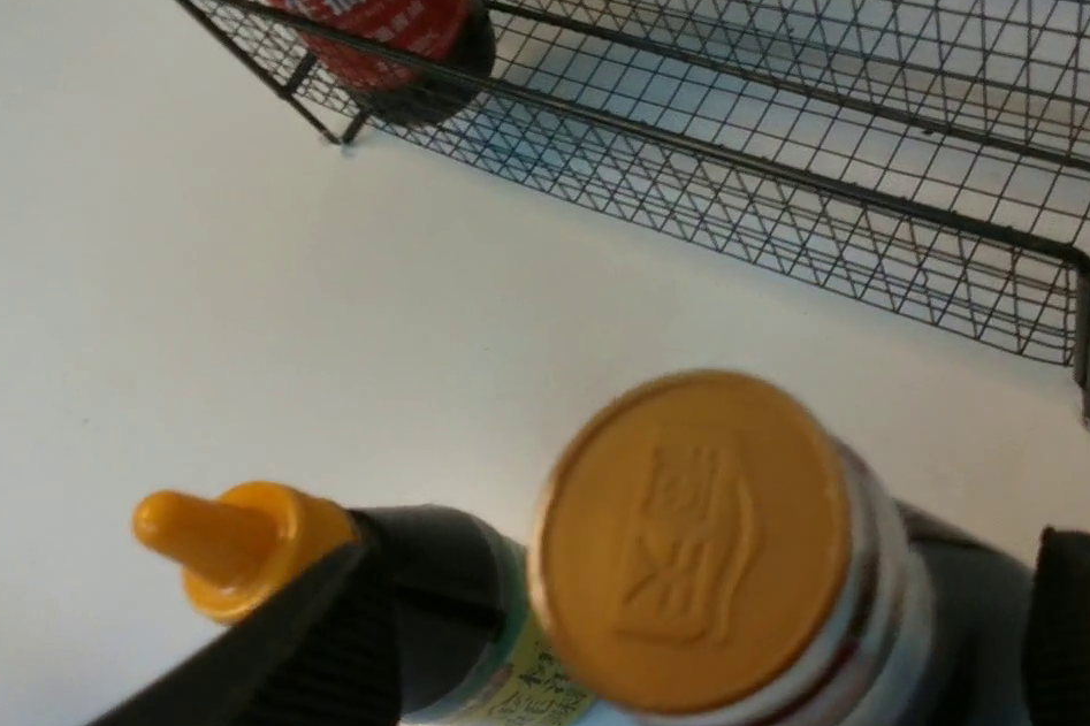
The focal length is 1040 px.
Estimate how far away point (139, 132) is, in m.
0.57
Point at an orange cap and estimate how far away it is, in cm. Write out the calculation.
Pixel: (691, 550)
Endpoints: (542, 505), (844, 582)
Apparent span = √((844 − 542)² + (582 − 505)²) = 312 px
Physical span ≈ 3.2 cm
Depth = focal length × physical span ÷ apparent span = 1040 × 3.2 ÷ 312 = 10.7 cm
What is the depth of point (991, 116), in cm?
40.0
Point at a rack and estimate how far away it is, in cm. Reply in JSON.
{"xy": [906, 101], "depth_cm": 41.2}
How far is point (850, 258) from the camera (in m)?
0.40
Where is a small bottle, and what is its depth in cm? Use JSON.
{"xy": [486, 685], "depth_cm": 27.0}
